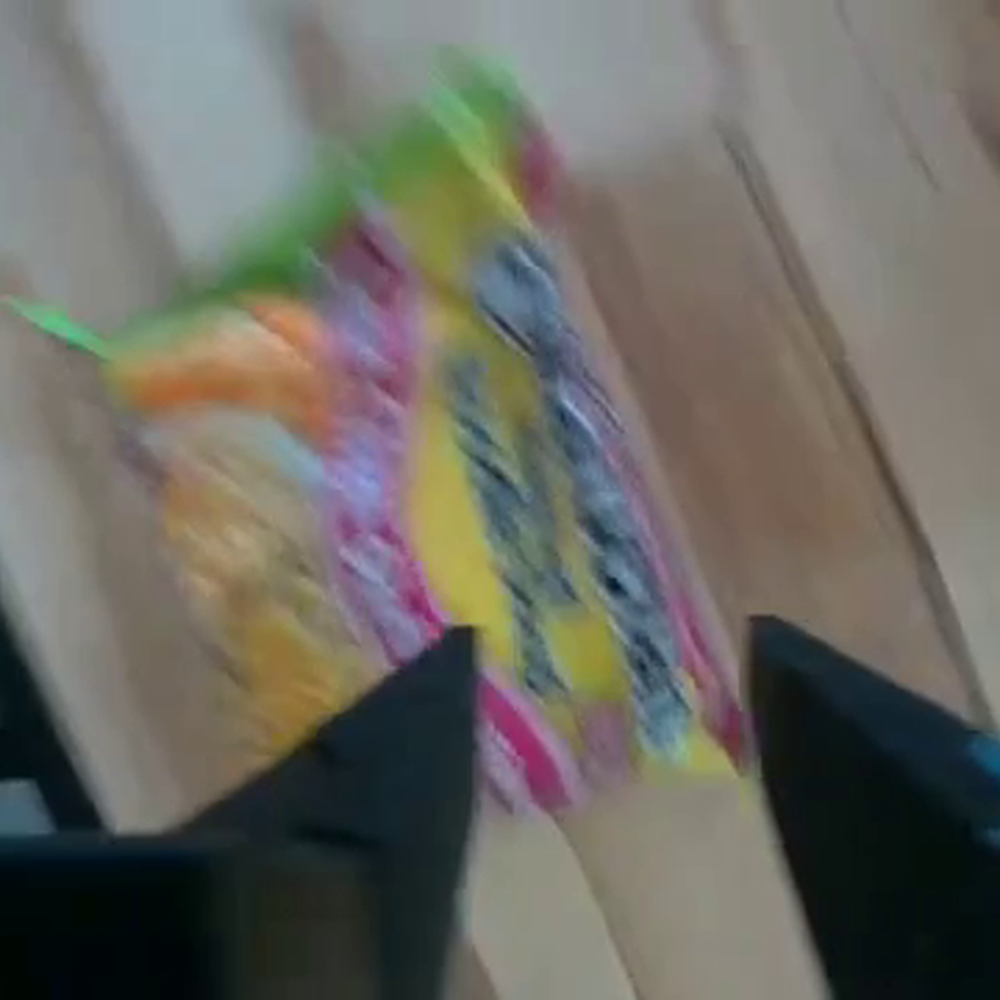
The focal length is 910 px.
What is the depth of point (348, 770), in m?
0.067
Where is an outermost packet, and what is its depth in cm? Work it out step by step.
Position in the image: (395, 487)
Edge pixels: (281, 221), (565, 803)
Apparent size = √((565 − 281)² + (803 − 221)²) = 648 px
Physical size ≈ 14.7 cm
Depth = focal length × physical size ÷ apparent size = 910 × 14.7 ÷ 648 = 20.6 cm
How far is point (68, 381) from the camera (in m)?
0.232
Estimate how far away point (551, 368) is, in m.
0.191
